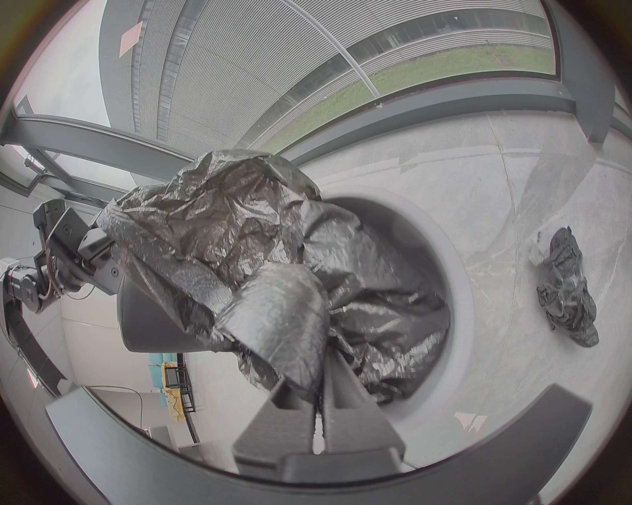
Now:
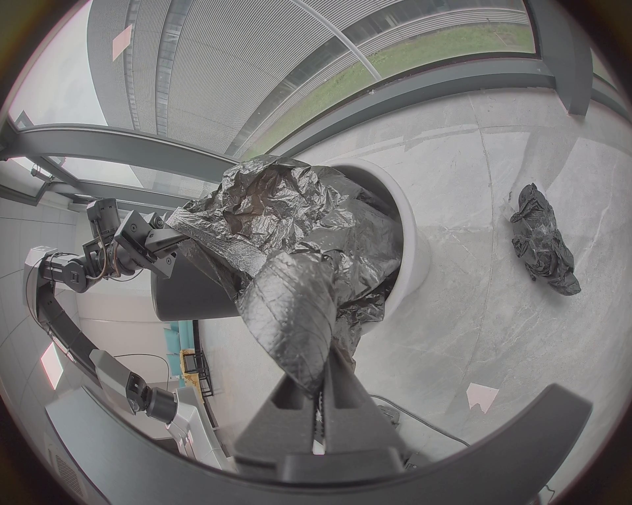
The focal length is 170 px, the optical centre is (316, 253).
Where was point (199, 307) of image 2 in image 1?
[174, 341]
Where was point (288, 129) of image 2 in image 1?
[285, 142]
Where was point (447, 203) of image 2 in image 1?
[466, 239]
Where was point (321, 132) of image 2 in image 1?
[321, 147]
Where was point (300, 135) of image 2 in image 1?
[298, 149]
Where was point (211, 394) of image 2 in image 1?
[193, 410]
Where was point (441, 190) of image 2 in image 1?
[459, 224]
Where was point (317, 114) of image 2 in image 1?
[317, 128]
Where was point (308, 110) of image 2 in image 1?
[308, 123]
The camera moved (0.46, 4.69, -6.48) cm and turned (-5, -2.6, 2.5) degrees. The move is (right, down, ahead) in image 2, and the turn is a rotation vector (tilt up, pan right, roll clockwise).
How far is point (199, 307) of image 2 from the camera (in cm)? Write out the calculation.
Same point in image 1: (174, 341)
Lens distortion: too large to triangulate
Estimated depth: about 40.0 cm
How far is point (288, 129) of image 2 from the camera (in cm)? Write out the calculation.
Same point in image 1: (285, 142)
Lens distortion: too large to triangulate
Estimated depth: about 63.8 cm
